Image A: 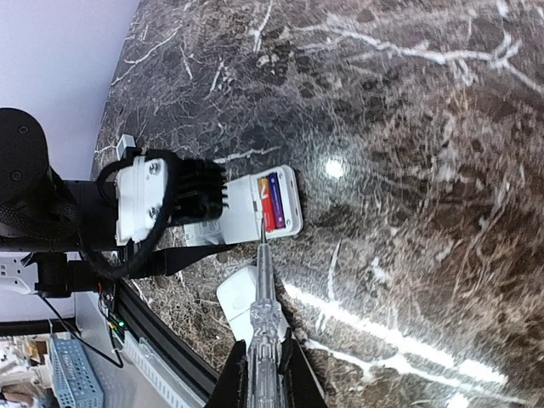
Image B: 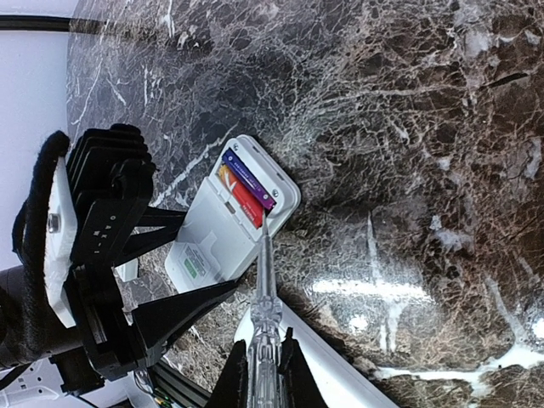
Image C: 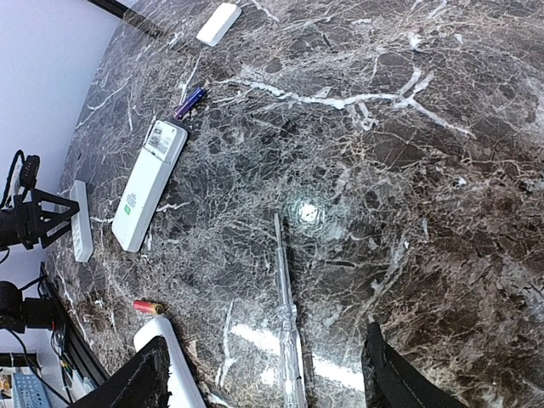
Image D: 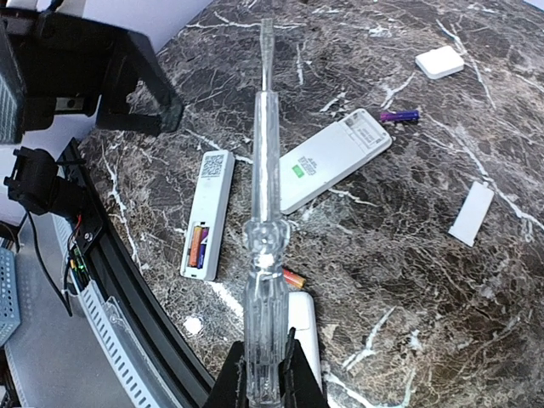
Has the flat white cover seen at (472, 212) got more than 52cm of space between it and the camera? nope
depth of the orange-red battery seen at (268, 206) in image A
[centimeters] roughly 23.0cm
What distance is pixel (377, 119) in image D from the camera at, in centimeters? roughly 29.5cm
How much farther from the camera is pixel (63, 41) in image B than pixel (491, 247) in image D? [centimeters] 33.2cm
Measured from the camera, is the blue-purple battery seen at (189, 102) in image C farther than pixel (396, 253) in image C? yep
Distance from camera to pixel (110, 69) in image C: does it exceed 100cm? nope
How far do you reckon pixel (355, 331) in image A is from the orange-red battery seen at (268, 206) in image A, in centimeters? roughly 11.7cm
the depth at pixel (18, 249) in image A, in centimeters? roughly 15.9cm
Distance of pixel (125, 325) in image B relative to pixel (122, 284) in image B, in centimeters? roughly 28.4cm
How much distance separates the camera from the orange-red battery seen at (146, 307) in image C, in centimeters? roughly 24.6cm
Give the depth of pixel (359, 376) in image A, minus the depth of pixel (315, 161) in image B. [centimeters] 4.3cm
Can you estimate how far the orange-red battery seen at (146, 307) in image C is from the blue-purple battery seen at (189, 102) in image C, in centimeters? roughly 20.2cm
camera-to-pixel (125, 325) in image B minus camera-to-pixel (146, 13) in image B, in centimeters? roughly -10.4cm
